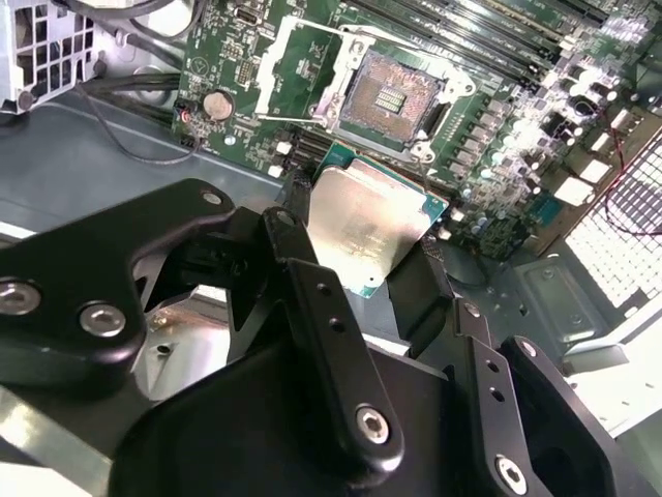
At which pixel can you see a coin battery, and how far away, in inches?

x=215, y=103, 11.5 inches

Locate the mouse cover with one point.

I can't spot any mouse cover.

